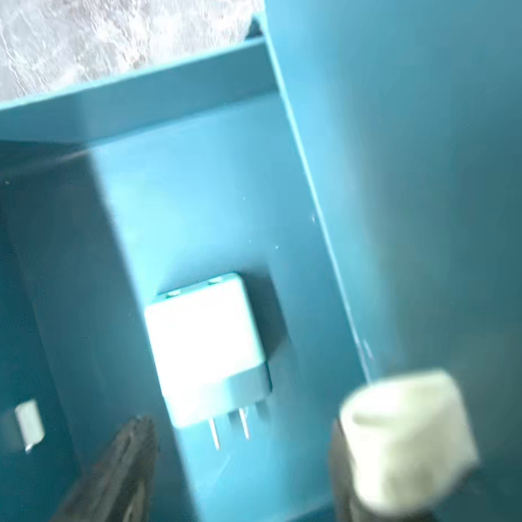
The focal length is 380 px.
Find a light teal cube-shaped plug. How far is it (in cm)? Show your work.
Pixel: (207, 344)
Edges: (158, 380), (263, 348)
Apparent size = sqrt((263 - 158)^2 + (380 - 348)^2) = 110 px
Actual size: about 4.1 cm
Depth = focal length * actual size / apparent size = 380 * 4.1 / 110 = 14.2 cm
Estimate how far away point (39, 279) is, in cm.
16.1
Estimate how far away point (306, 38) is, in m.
0.083
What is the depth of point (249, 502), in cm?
17.0
